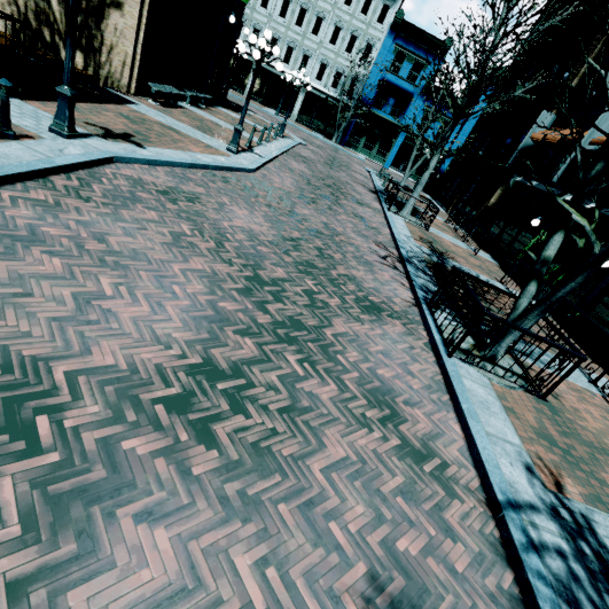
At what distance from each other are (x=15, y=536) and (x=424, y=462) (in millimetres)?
3725

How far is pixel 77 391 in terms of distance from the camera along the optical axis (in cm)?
312

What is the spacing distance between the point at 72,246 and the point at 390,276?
6865 millimetres

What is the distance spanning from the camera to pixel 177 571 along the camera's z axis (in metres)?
2.33

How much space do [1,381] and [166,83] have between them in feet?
56.5

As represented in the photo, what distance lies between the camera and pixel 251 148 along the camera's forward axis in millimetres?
15239

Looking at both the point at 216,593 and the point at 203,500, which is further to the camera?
the point at 203,500

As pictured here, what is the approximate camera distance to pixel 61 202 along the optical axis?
5.64 meters

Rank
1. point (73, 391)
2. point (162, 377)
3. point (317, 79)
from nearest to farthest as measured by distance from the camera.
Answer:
1. point (73, 391)
2. point (162, 377)
3. point (317, 79)

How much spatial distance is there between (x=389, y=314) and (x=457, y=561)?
457 cm

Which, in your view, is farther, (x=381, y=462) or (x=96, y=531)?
(x=381, y=462)

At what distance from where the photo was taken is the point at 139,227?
5998mm

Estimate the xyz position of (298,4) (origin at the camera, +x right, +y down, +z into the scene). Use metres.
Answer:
(-0.49, -26.51, 33.49)

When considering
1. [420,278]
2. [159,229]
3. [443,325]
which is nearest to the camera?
[159,229]

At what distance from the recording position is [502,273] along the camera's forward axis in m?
15.7

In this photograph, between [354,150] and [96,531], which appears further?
[354,150]

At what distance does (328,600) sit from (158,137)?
11553 millimetres

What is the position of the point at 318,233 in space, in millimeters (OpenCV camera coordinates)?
(371, -1871, 9835)

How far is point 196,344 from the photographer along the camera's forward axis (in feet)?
13.9

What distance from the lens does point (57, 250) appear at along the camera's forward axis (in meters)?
4.62

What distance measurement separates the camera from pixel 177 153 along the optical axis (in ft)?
32.9

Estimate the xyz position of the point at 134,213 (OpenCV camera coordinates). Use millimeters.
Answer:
(-2895, -1534, 6334)

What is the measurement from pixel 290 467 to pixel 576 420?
5.96 meters
